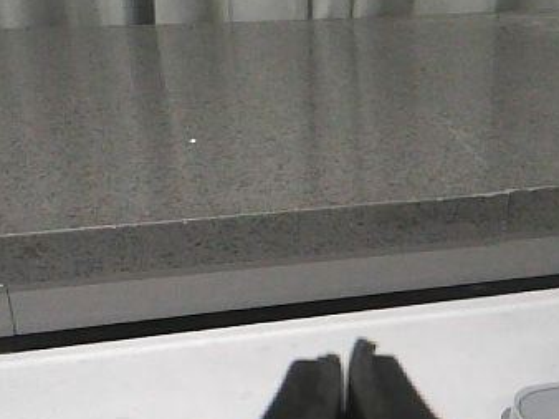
- What margin of depth does the surface at 260,27 have over the surface at 404,338? Report lengths in m. A rough figure will do.
- approximately 0.52m
- Which is nearer to the camera, would you say: the surface at 523,229 or the surface at 351,22?
- the surface at 523,229
- I want to know how far the surface at 159,14 is from the camera. Report lengths in m. A rough figure will do.
- approximately 1.14m
- In the actual world, the surface at 523,229 is how far from the surface at 475,333? Report lengths in m. A rough figure will do.
- approximately 0.09m
